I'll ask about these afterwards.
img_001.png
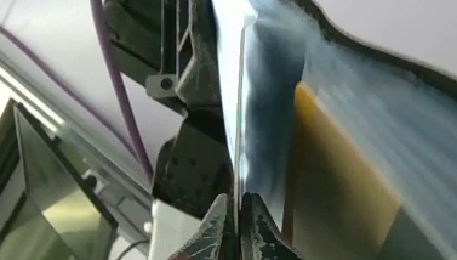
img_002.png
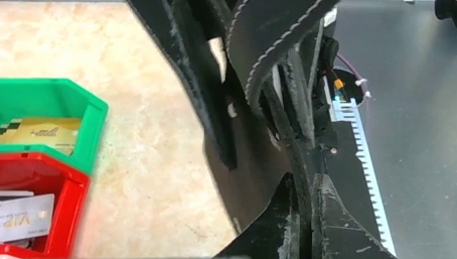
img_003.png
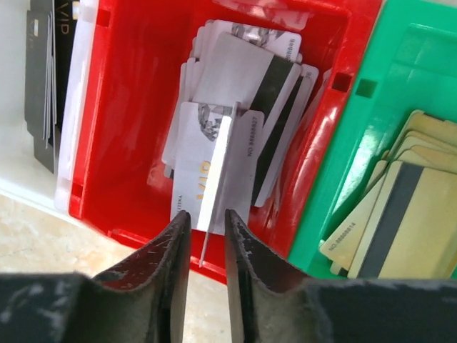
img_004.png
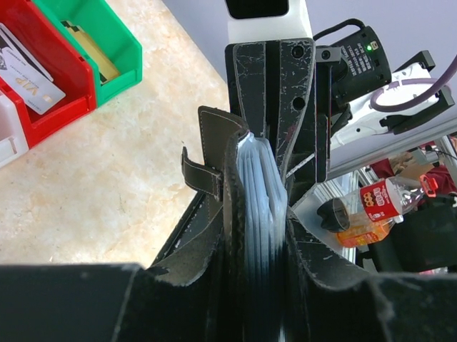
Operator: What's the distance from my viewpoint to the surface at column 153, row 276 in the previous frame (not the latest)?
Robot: 7.8 cm
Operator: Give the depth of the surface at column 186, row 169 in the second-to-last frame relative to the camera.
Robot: 20.7 cm
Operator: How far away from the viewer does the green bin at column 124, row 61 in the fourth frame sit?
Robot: 54.9 cm
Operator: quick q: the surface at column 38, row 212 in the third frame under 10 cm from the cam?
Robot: No
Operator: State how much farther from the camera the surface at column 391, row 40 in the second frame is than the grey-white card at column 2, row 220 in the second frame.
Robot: 23.2 cm
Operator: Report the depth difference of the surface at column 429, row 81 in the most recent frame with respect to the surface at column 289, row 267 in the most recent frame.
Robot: 31.8 cm
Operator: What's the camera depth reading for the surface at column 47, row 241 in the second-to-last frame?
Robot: 28.2 cm
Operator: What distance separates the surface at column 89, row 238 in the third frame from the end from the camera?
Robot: 55.2 cm
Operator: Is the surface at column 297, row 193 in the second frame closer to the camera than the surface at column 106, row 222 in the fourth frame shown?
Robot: Yes
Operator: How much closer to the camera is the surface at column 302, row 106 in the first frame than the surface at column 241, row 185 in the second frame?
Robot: 6.1 cm
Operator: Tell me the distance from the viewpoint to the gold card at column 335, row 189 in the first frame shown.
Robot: 12.3 cm
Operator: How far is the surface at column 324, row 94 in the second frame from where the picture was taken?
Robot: 67.7 cm
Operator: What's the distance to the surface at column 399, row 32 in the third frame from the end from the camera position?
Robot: 78.8 cm
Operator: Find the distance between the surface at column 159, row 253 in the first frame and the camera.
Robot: 40.0 cm
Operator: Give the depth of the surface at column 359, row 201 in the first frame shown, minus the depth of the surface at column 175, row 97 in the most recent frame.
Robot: -55.2 cm
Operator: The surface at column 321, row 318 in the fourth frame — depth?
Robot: 5.7 cm
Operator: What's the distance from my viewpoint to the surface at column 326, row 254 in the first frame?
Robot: 14.4 cm
